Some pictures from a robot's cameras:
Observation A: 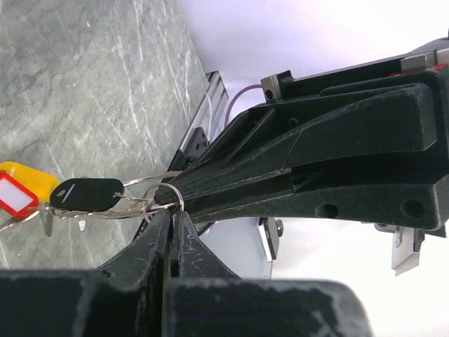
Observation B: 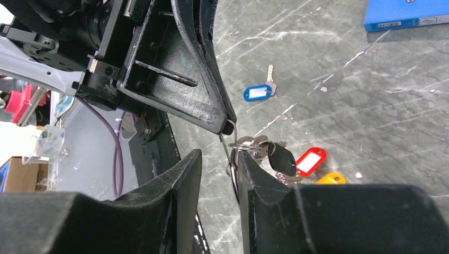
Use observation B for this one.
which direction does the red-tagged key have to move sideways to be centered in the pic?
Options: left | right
left
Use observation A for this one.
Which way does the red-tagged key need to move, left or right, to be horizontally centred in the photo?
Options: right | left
right
